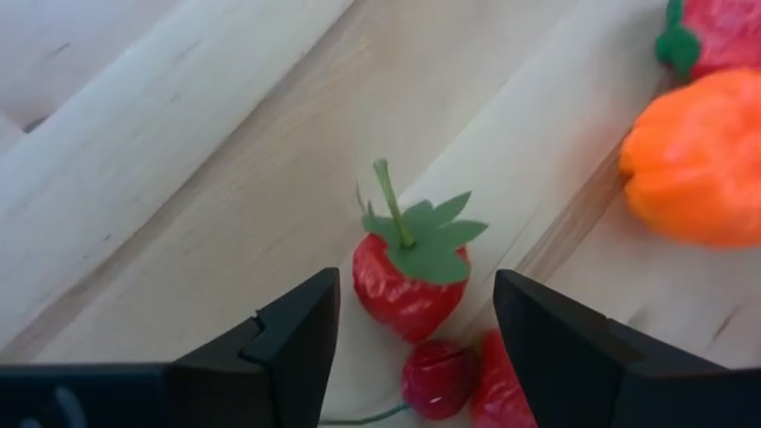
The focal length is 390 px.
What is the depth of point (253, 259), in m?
0.115
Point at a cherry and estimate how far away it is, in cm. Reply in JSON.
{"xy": [434, 379], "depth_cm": 10.5}
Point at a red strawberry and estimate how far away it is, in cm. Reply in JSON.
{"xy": [409, 283], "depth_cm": 10.1}
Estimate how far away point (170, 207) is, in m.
0.112
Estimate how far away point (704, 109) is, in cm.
10.4
